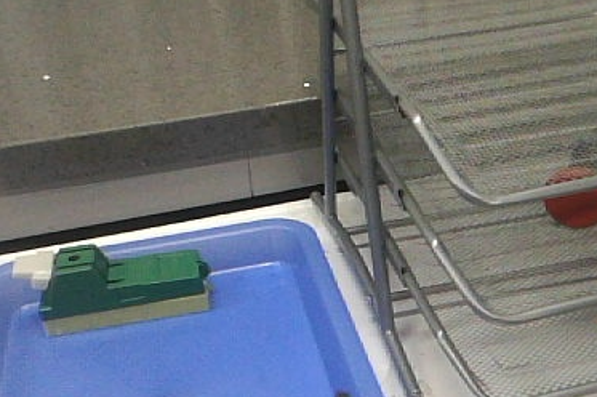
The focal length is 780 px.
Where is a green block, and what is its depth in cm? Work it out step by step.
Location: (93, 290)
Opposite edges: (43, 294), (207, 266)
Apparent span = sqrt((207 - 43)^2 + (294 - 266)^2) = 166 px
Physical span: about 11.6 cm
Distance from the camera = focal length * physical span / apparent span = 780 * 11.6 / 166 = 54.5 cm
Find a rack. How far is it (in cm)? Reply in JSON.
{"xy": [498, 69], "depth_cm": 52.6}
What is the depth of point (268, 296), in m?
0.59
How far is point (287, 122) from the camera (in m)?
0.68
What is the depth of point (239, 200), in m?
0.72
